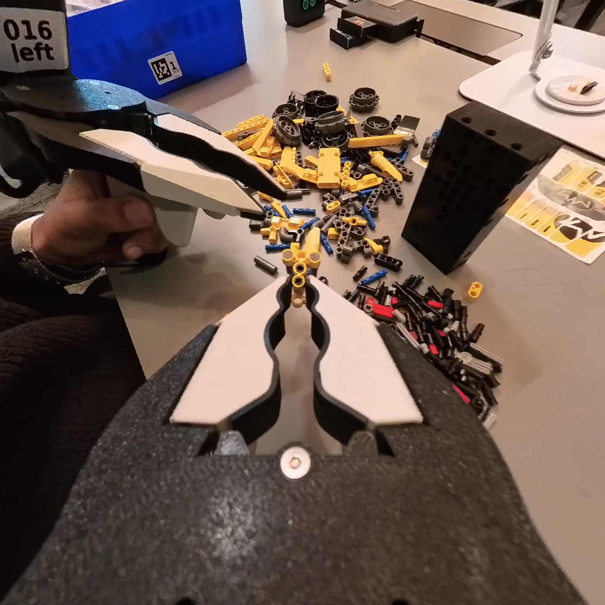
which is nearer, the surface at (73, 255) or the surface at (217, 111)
(1) the surface at (217, 111) (2) the surface at (73, 255)
2
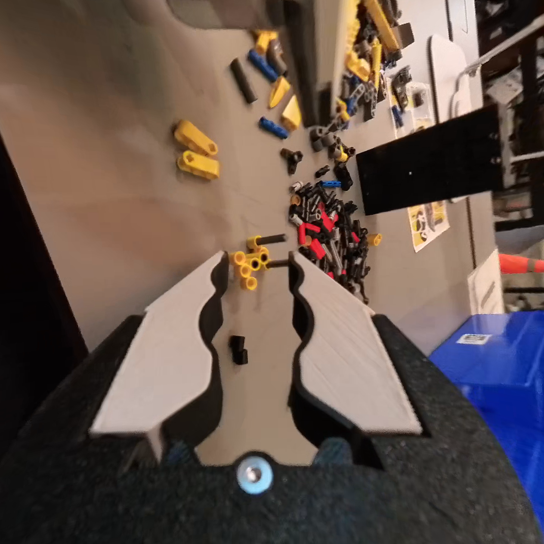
which is nearer, the surface at (374, 467) or the surface at (236, 288)
(1) the surface at (236, 288) (2) the surface at (374, 467)
2
